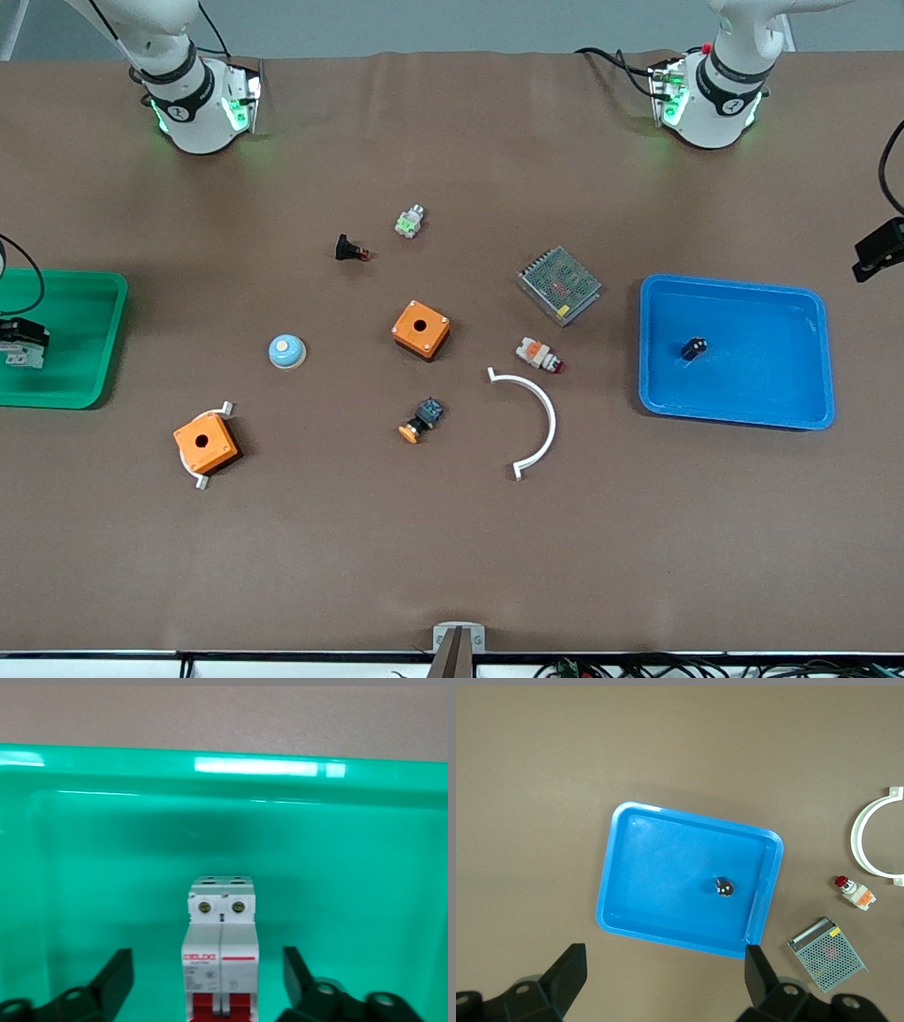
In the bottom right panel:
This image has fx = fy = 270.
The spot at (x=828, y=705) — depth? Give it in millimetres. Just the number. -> 521
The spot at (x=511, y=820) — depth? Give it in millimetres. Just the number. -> 547
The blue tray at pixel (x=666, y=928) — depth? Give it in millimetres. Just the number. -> 566
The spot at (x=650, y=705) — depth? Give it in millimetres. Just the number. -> 522
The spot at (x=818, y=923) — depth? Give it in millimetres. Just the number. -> 562
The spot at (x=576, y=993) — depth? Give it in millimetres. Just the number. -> 139
